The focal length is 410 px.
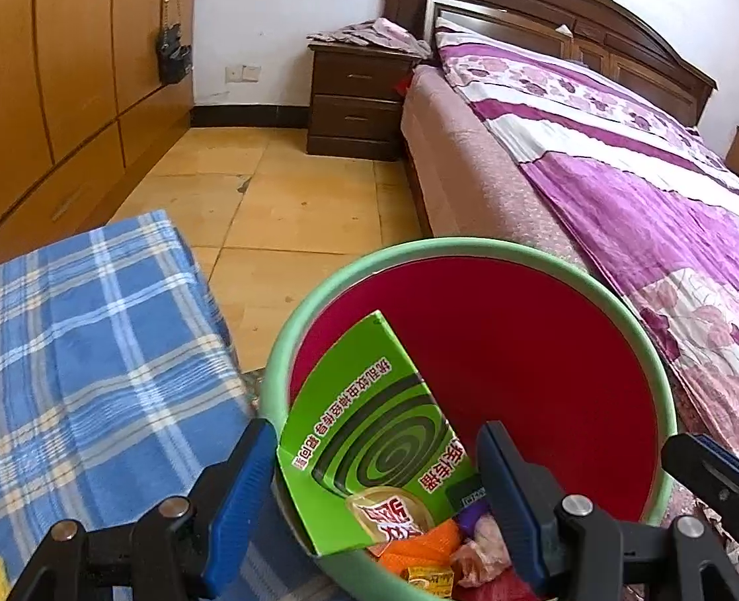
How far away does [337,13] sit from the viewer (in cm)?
158.6

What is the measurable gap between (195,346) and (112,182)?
131.3 cm

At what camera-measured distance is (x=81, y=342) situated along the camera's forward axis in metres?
0.215

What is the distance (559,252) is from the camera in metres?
0.567

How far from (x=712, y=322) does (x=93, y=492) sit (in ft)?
1.915

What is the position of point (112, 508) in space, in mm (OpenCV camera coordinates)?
(-125, 97, 148)

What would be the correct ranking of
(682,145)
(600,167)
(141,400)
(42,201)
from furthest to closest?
(682,145) → (42,201) → (600,167) → (141,400)

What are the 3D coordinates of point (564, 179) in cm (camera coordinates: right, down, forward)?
(36.2, -23.1, 67.7)

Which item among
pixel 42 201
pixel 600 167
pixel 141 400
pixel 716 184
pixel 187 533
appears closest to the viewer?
pixel 187 533

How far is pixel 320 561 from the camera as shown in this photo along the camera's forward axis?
5.31 inches

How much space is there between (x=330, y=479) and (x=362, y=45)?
5.718 ft

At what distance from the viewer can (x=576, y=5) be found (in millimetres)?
1462

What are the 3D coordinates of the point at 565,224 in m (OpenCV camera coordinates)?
(0.319, -0.128, 0.603)

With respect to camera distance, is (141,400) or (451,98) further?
(451,98)

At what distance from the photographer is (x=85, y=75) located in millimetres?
839

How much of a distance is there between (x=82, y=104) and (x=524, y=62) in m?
1.671

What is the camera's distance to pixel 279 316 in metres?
1.034

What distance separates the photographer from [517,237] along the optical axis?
2.085 feet

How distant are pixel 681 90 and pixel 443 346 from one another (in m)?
2.622

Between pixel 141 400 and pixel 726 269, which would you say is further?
pixel 726 269

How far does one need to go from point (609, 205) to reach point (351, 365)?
623 millimetres

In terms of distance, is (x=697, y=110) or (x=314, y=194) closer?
(x=314, y=194)

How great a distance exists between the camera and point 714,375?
0.317 metres
